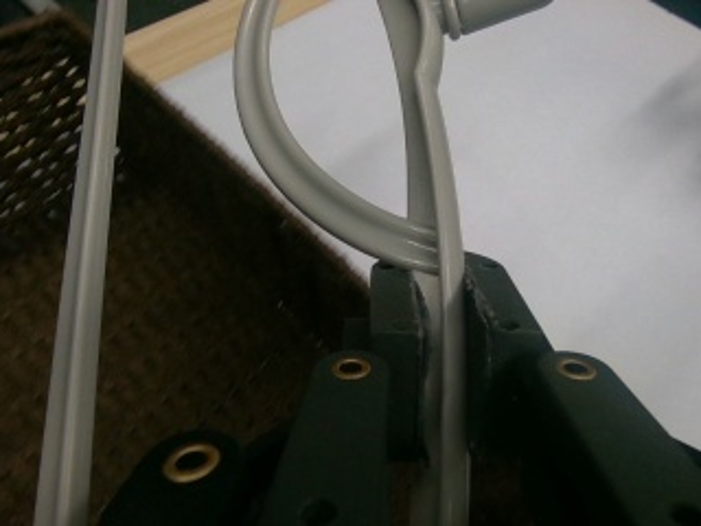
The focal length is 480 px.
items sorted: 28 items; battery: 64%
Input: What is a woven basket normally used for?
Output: Holding or storing things
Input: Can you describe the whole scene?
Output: Dark gripper fingers with brass-coloured rings close around a light grey plastic object that has a curved section. A brown woven basket fills much of the left side, with another pale grey bar in front of it. A plain white surface lies to the right, with a strip of light wood near the top.
Input: From where the camera stands, is the spot at (143, 117) or the point seen at (443, 362) closer? Return JSON.
Output: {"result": "point seen at (443, 362)"}
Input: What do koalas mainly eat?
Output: Koalas mainly eat eucalyptus leaves.
Input: The spot at (443, 402): less than 2.2 inches from camera? Return JSON.
Output: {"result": false}
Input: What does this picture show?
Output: A dark gripper is holding a pale grey plastic piece with a curved part, above a white surface and next to a brown woven basket.
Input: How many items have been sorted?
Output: 28 items
